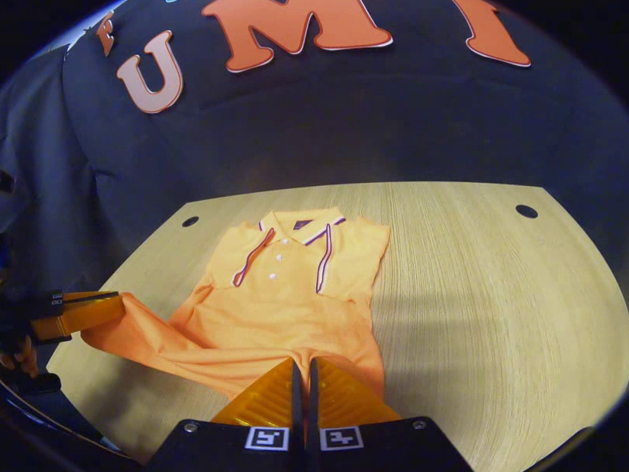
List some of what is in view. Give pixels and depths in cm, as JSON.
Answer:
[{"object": "shirt", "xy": [290, 297], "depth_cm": 31.2}]

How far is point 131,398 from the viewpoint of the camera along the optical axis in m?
0.19

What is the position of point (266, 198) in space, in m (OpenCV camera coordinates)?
(-0.120, -0.111, 0.622)

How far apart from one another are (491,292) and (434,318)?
9.5 centimetres

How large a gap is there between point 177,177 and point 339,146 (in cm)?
49.9

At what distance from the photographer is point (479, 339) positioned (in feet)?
0.69

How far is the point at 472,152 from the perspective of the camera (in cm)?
44.0

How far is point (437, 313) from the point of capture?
0.25 meters

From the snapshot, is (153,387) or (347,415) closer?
(347,415)

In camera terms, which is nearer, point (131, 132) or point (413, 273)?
point (413, 273)

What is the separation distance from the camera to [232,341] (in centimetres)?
26.2

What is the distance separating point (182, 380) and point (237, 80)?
621 millimetres

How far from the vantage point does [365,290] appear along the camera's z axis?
29.9 centimetres

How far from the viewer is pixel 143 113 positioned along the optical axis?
503 millimetres

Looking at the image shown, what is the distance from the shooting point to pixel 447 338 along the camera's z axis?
22.3 cm

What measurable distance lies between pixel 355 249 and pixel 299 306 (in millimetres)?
133

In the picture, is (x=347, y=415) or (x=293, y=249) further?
(x=293, y=249)

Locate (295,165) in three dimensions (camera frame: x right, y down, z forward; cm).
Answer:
(-4.4, -19.7, 58.7)
